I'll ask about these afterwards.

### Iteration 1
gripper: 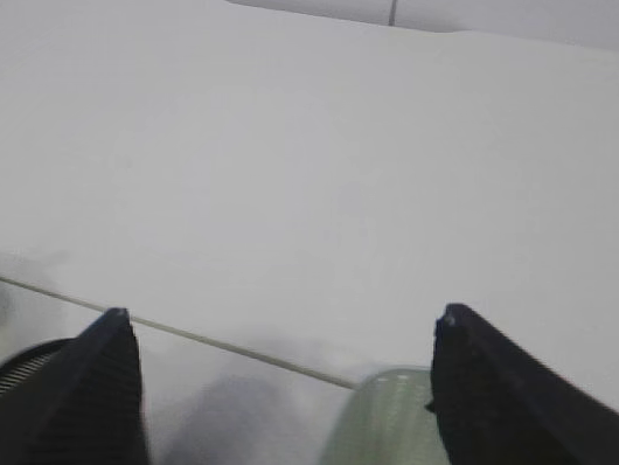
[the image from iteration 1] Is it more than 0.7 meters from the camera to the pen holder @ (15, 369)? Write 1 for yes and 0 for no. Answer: 0
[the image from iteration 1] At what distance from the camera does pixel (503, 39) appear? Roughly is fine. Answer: 0.81 meters

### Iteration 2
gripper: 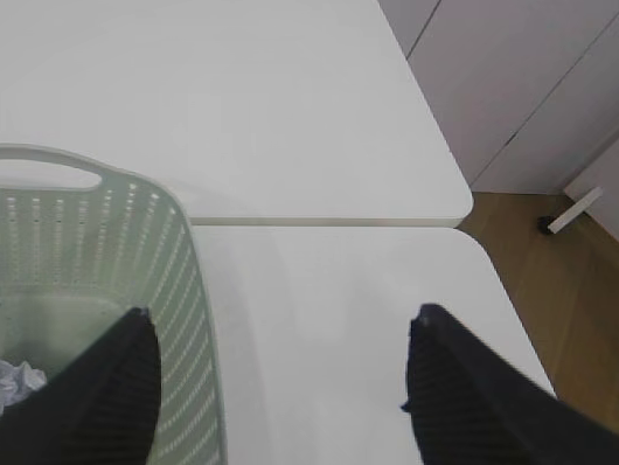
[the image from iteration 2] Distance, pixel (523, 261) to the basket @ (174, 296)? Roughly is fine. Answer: 1.33 meters
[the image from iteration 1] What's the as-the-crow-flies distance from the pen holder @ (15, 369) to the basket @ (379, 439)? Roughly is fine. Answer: 0.20 meters

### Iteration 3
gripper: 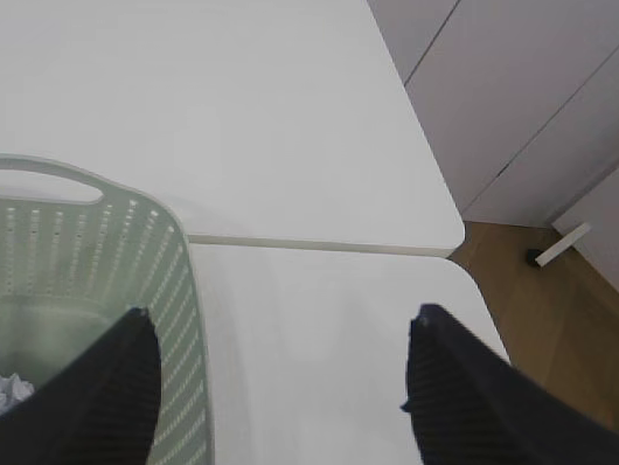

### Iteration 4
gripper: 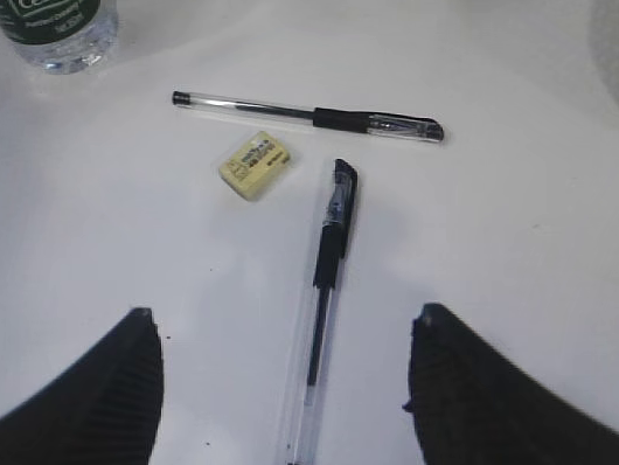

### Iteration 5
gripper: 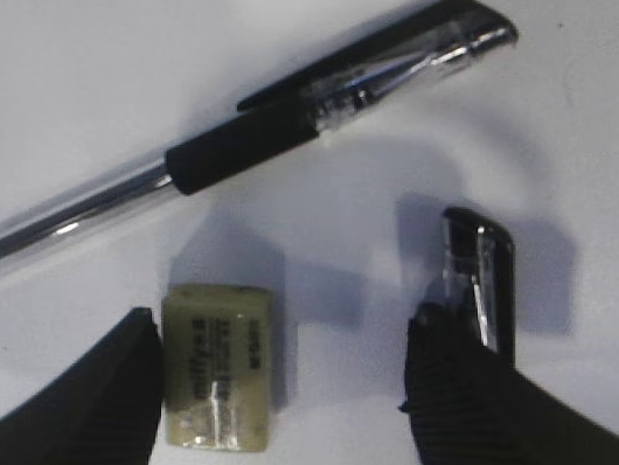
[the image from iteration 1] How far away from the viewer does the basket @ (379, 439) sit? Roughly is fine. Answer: 0.35 meters
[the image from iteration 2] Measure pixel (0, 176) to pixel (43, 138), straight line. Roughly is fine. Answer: 0.04 meters
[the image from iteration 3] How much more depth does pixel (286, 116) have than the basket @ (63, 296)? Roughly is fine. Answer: 0.18 meters
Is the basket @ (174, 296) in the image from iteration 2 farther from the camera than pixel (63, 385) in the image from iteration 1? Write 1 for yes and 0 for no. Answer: 1
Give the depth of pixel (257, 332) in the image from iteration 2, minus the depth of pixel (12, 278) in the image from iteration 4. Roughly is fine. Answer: 0.06 meters
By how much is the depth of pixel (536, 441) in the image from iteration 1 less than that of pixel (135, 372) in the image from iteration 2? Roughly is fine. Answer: 0.02 meters
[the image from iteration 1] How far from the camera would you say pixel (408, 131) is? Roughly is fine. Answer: 0.64 meters
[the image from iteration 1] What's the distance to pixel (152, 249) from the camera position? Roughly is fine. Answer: 0.49 meters
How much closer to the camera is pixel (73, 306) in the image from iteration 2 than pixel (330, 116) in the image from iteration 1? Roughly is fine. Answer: 0.34 meters
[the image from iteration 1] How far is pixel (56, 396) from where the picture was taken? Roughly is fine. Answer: 0.08 meters
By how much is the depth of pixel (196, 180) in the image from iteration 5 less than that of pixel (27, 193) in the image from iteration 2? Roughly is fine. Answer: 0.15 meters
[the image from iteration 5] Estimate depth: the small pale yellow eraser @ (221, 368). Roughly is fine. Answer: 0.12 meters
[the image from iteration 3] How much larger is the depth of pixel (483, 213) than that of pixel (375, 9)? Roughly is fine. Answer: 0.64 meters
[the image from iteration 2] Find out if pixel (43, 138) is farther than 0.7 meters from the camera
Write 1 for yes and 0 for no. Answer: 0
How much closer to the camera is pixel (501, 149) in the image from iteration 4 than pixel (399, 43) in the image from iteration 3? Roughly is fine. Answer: 0.71 meters
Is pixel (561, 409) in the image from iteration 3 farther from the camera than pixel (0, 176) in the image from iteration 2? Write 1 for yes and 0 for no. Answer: 0
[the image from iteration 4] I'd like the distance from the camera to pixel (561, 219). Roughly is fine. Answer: 0.27 meters
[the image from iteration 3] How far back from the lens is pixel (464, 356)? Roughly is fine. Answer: 0.10 meters
